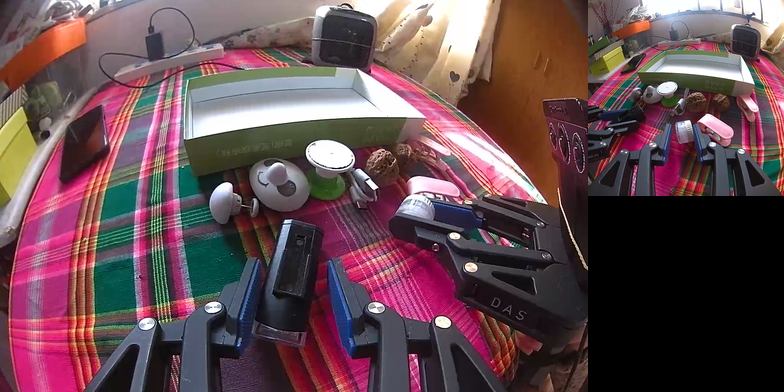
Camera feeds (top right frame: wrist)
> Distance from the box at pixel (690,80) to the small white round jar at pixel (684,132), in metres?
0.097
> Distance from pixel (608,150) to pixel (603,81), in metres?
0.429
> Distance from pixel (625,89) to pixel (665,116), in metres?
0.162
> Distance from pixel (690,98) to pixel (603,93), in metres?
0.292
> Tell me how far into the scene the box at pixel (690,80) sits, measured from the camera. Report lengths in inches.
6.7
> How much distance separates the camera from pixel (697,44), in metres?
0.463
